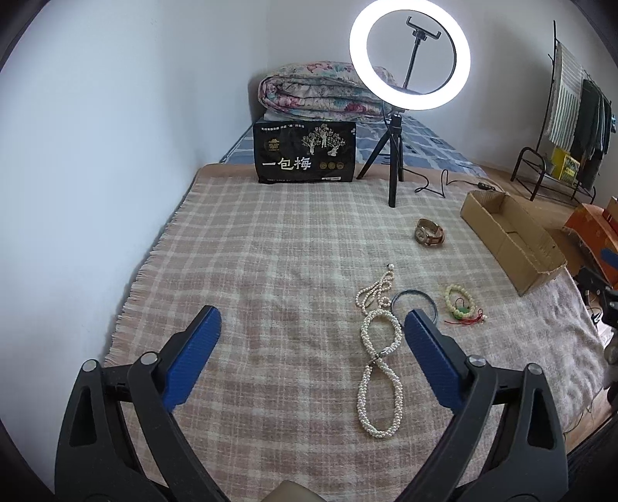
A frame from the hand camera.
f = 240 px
| point <146, 296> z distance from camera (metres) | 0.295 |
| depth reading for point <141, 156> (metres) | 0.336 |
| depth of point <470, 92> (metres) | 1.252 |
| point <446, 182> camera range (metres) | 0.597 |
| straight-line distance point <146, 296> to point <470, 92> (metres) | 2.181 |
| depth to point <402, 282> (metres) | 0.337 |
